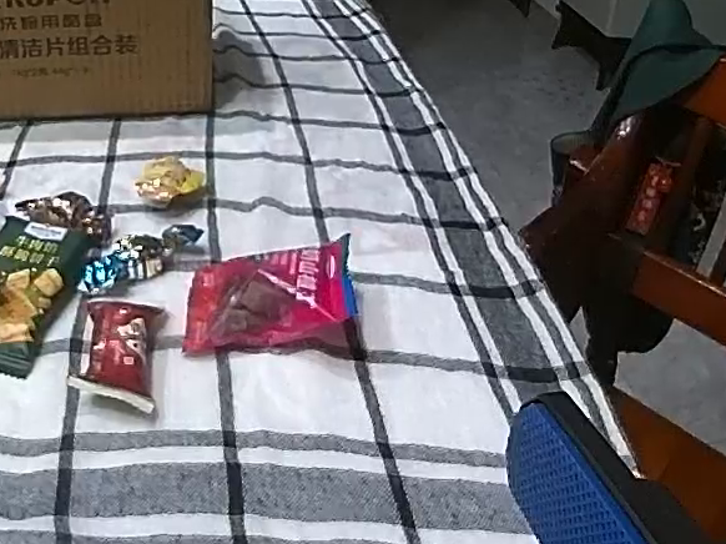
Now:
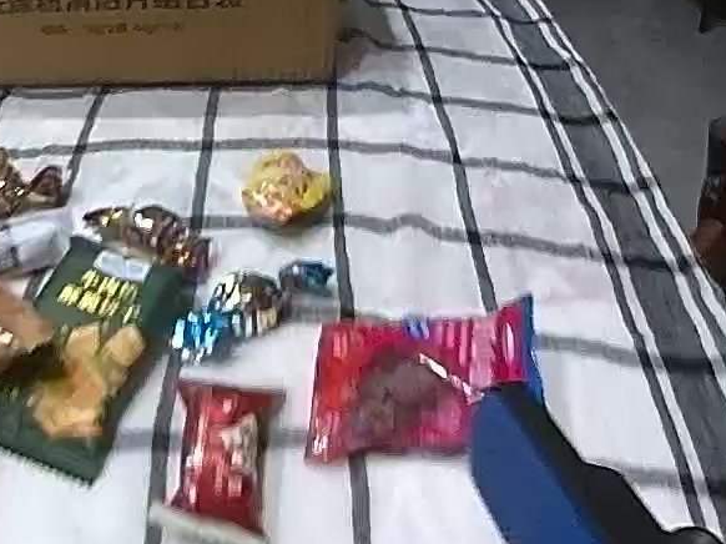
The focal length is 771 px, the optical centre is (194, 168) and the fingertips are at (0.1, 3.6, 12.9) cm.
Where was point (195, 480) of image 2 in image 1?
[99, 359]
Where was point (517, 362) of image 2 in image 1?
[336, 277]
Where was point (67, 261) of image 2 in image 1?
[4, 231]
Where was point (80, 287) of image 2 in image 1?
[14, 246]
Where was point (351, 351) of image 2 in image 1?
[215, 281]
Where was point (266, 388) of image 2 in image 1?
[152, 305]
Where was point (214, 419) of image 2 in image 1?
[113, 320]
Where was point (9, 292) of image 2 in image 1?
out of view
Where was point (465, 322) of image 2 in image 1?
[295, 250]
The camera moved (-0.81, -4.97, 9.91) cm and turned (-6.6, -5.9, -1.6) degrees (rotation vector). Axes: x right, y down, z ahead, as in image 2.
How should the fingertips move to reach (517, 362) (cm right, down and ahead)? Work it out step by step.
In image 1: (336, 277)
Lens distortion: too large to triangulate
Depth ≈ 21.8 cm
Right of the camera ≈ 10.0 cm
Down from the camera ≈ 6.0 cm
Offset = (right, down, depth) − fingertips = (10.0, 6.0, 21.8) − (0.1, 3.6, 12.9) = (9.9, 2.4, 8.9) cm
Between the fingers? no
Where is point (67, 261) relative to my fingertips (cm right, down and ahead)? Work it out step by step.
In image 1: (4, 231)
Lens distortion: small
Corrected for the turn = (4, 231) rotated by (6.6, 5.9, 1.6) degrees = (86, 137)
Parallax in y = 137 − 261 = -124 px
Pixels from centre = 137 − 168 = -31 px
Depth = (focal length × move down − pixels from centre × move ahead) / parallax = (771 × (-4.97) − (-31) × 9.91) / (-124) = (-3831.87 − (-307.21)) / (-124) = -3524.66 / (-124) = 28.4 cm
Right of the camera = (x − centre x) × depth / focal length = (67 − 194) × 28.4 / 771 = -4.7 cm
Down from the camera = (y − centre y) × depth / focal length = (261 − 168) × 28.4 / 771 = 3.4 cm
Offset = (right, down, depth) − fingertips = (-4.7, 3.4, 28.4) − (0.1, 3.6, 12.9) = (-4.8, -0.2, 15.5) cm
Between the fingers? no
